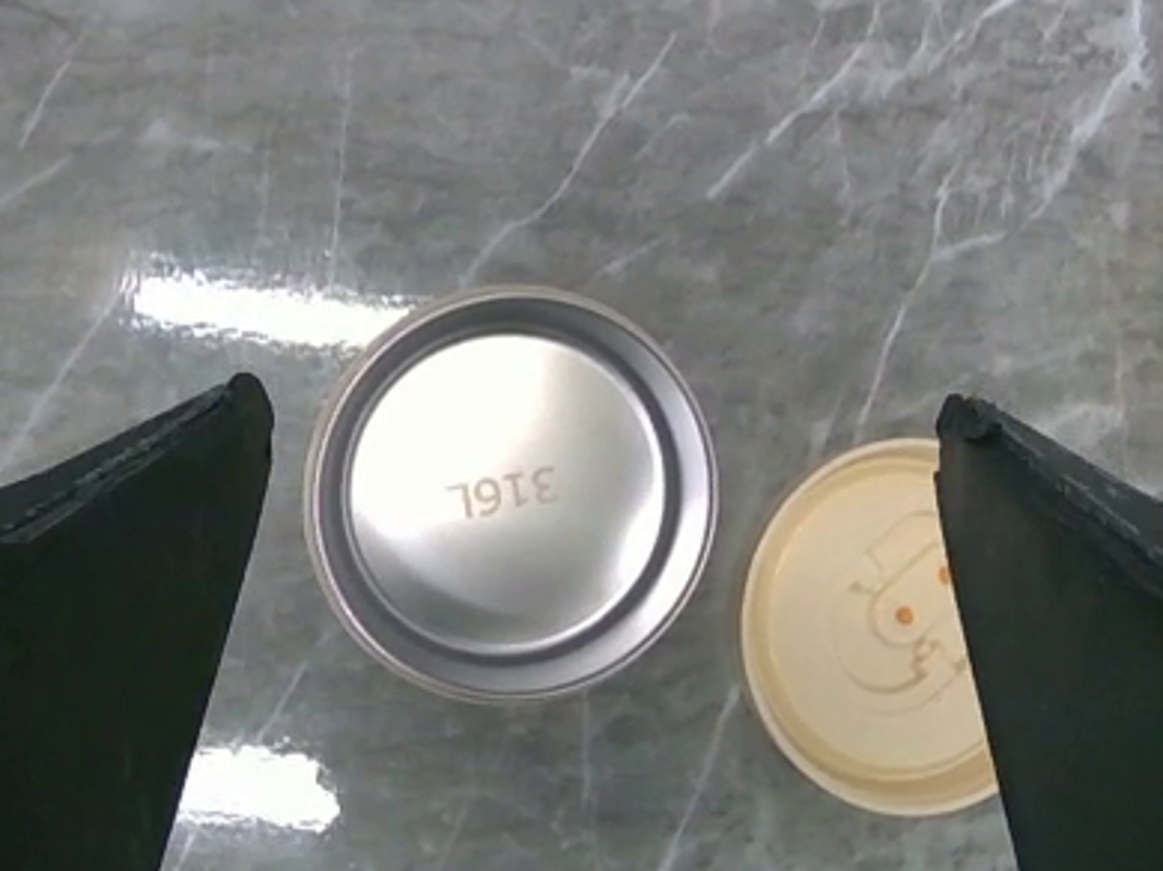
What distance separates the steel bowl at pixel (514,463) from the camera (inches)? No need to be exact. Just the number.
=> 14
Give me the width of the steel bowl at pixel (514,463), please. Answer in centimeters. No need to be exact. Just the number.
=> 11
